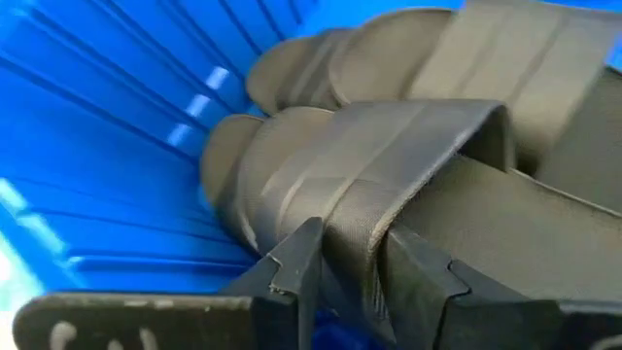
<question>Going 5.4 cm along the direction the fingers point: short of the bin at (123, 69) still?</question>
<answer>yes</answer>
<question>How far left/right, up/down and in/out from the fingertips is the textured footbed at (376, 62)? A rough figure will do.</question>
<answer>right by 3 cm, up by 6 cm and forward by 13 cm</answer>
<question>what sideways move puts the gripper in line with the bin at (123, 69)? A rough figure will do.</question>
<answer>left by 14 cm</answer>
<question>In the camera on the hand, the bin at (123, 69) is how much up or down from the gripper center line? A rough figure will do.</question>
<answer>up by 5 cm</answer>
